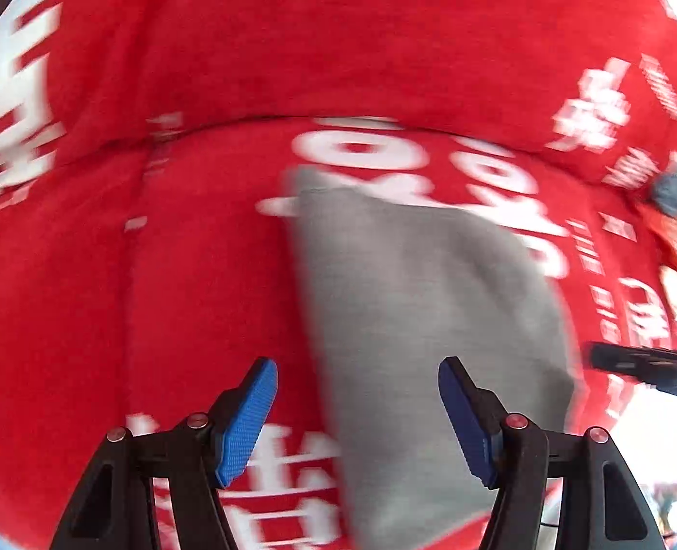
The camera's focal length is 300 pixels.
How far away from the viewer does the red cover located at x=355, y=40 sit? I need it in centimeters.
20.8 centimeters
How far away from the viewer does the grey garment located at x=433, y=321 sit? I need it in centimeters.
19.7 centimeters
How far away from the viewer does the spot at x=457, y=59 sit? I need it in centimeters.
23.0 centimeters
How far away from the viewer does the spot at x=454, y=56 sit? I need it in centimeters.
22.6 centimeters
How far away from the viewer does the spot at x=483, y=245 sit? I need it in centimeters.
23.8 centimeters
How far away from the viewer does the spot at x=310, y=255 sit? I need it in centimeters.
19.5 centimeters
